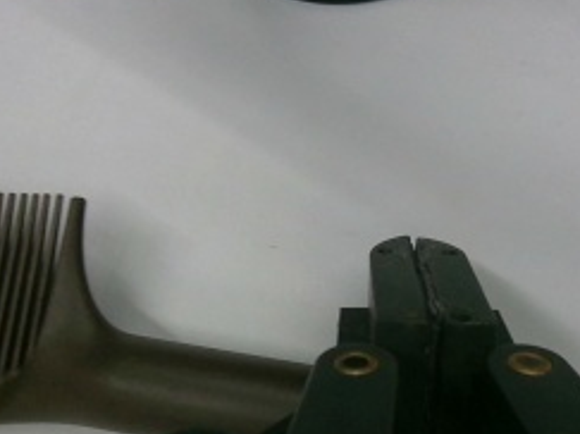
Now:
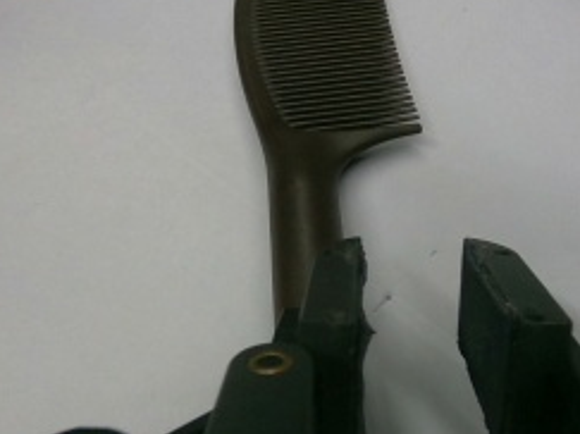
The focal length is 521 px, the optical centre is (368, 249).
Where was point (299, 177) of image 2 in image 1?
moved
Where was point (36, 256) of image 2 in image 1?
out of view
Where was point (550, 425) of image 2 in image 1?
on the gripper
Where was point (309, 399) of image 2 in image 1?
on the gripper
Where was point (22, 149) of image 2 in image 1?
out of view
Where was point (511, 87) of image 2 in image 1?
hidden
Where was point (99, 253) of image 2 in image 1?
out of view
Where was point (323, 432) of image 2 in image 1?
on the gripper
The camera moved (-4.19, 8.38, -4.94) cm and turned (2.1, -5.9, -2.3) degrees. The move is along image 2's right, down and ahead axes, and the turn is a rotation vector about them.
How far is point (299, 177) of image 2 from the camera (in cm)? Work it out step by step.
Match in image 1: it moved, so can't triangulate
Estimated depth ≈ 14.2 cm
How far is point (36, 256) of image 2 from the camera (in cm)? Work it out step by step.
Match in image 1: out of view, so can't triangulate
Estimated depth ≈ 15.3 cm
